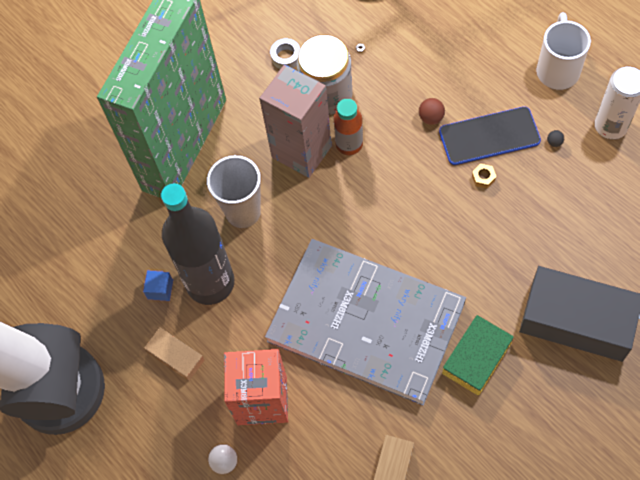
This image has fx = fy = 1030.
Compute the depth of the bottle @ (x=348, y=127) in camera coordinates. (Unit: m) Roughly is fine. About 1.6 m
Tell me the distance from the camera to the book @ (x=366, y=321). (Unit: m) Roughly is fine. About 1.5 m
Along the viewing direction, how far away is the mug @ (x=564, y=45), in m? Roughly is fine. About 1.7 m
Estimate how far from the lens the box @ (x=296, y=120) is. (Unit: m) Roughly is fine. About 1.5 m
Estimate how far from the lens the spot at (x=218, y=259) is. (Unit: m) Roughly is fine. About 1.4 m
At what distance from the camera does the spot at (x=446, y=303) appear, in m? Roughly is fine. About 1.5 m
